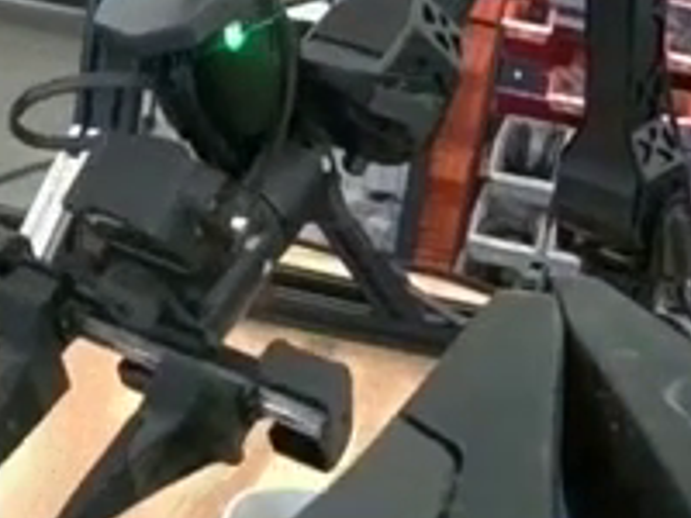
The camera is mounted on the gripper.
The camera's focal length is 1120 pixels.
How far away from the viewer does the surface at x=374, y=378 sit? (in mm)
That's 710 mm.
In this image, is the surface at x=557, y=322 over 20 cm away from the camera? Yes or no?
no
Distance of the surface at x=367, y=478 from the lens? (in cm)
Roughly 6.8 cm from the viewpoint.
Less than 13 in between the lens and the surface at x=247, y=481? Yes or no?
no
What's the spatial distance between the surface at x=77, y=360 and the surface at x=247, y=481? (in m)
0.157 m
